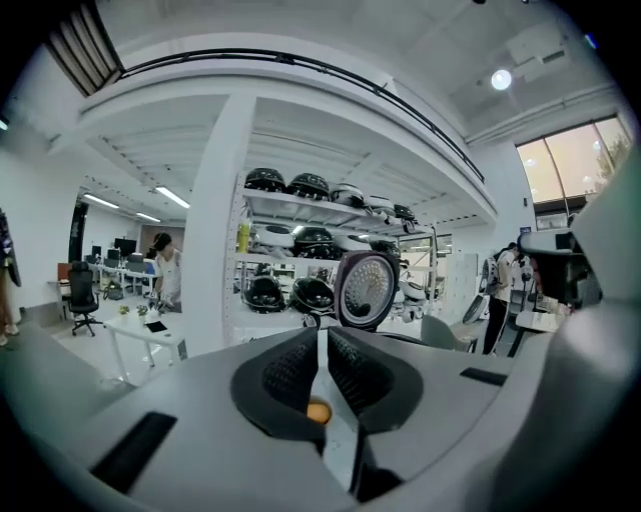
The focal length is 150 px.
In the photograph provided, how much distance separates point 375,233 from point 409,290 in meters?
0.860

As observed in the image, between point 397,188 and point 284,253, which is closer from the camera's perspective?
point 284,253

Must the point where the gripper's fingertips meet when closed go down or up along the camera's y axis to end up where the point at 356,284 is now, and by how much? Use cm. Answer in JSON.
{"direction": "down", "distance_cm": 3.8}

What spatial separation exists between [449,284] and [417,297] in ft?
11.389

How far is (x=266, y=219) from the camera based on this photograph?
1.502m

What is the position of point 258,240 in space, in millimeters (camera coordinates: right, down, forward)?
(-411, -102, 986)

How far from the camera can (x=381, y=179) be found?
239.4 centimetres

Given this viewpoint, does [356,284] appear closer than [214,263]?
Yes

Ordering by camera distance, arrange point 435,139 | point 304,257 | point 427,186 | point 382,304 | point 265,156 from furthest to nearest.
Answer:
point 427,186 > point 265,156 > point 435,139 > point 304,257 > point 382,304

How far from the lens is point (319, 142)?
1.656 m

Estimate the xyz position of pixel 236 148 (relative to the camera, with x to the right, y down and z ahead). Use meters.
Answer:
(-0.521, -0.678, 0.771)

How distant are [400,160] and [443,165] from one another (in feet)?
2.252

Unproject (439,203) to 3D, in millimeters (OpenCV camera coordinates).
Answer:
(2605, -1136, 2709)

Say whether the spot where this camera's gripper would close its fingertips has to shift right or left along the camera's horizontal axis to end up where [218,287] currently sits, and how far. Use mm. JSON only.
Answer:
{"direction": "left", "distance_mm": 616}

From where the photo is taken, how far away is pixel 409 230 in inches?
50.54

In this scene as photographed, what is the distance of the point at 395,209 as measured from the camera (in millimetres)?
1433

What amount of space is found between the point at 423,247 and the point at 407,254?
70.5cm

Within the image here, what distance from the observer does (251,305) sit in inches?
41.50

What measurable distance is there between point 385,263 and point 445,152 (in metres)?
2.195

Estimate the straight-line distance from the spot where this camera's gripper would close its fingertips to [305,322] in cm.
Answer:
95.1

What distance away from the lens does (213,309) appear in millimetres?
770

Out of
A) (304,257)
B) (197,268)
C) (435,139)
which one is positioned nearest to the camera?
(197,268)

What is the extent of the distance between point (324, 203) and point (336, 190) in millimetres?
247

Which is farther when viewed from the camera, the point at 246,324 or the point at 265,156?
the point at 265,156

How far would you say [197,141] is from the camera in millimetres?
1411

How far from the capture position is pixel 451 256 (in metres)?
3.642

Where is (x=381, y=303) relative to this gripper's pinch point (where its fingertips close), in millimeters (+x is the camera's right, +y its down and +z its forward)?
(220, 125, 416)
